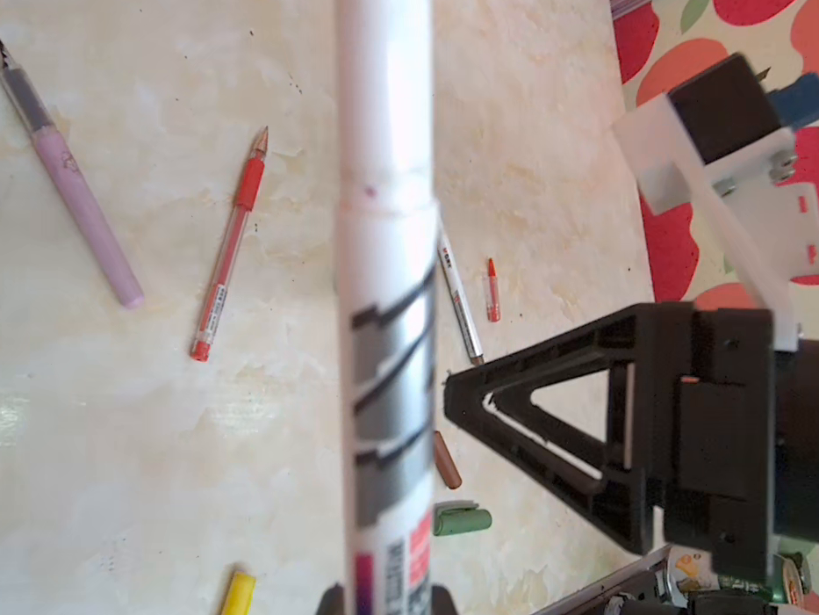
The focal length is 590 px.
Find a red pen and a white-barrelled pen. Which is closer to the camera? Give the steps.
Red pen: pixel (257, 149), depth ≈ 34.9 cm
White-barrelled pen: pixel (386, 201), depth ≈ 5.4 cm
Compare the depths: 5.4 < 34.9
Closer: white-barrelled pen
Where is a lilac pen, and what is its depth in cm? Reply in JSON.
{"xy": [46, 139], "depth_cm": 26.0}
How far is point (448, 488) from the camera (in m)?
0.419
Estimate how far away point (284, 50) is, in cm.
38.7
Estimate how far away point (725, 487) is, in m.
0.151
